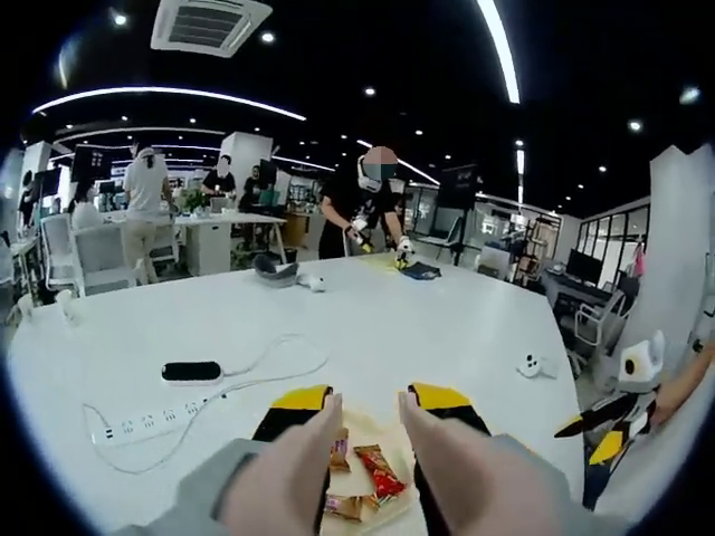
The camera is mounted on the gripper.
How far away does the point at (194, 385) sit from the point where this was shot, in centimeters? Approximately 28.8cm.
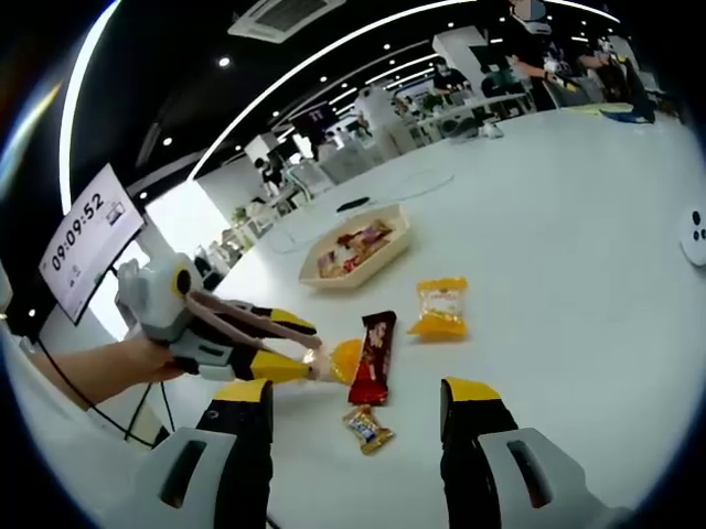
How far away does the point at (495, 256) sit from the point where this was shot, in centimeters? Approximately 22.3cm.
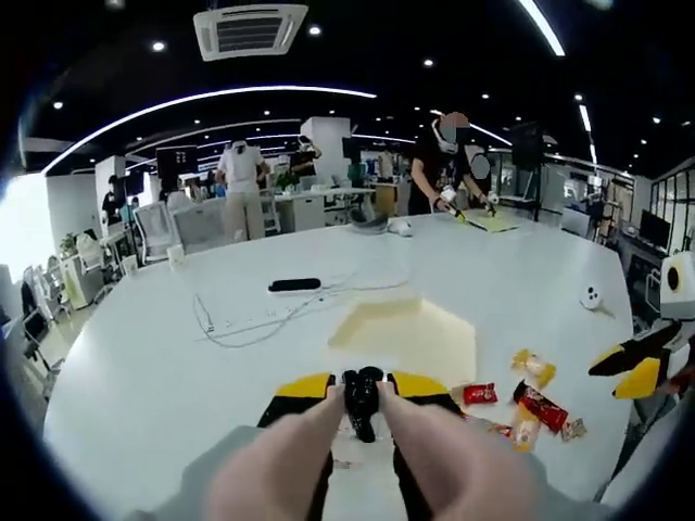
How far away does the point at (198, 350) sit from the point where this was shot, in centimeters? Approximately 30.0cm.
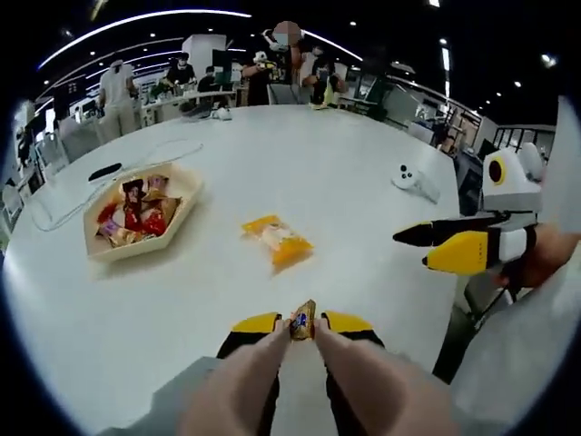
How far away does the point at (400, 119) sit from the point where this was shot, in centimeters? Approximately 447.3cm.
